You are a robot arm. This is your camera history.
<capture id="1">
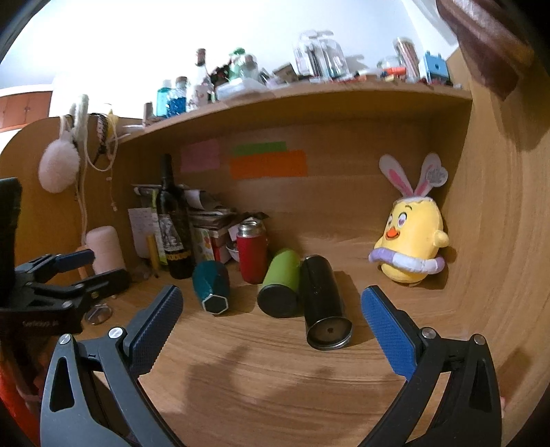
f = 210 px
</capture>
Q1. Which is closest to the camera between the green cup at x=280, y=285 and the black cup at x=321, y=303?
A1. The black cup.

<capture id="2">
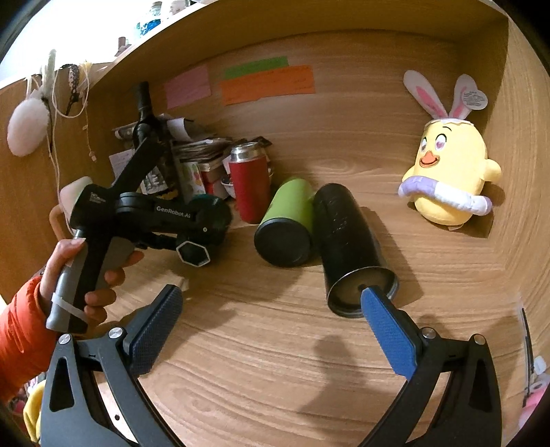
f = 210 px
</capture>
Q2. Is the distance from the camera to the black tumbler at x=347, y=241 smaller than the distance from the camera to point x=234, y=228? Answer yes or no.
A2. Yes.

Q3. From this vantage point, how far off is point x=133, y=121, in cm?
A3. 43.6cm.

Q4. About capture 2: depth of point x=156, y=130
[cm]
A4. 32.0cm.

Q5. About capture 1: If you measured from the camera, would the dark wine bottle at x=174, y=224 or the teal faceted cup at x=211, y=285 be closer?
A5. The teal faceted cup.

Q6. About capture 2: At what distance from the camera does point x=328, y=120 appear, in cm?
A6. 37.2cm.

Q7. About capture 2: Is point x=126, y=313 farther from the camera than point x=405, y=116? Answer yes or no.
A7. No.

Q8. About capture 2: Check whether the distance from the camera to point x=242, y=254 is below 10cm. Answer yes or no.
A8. No.

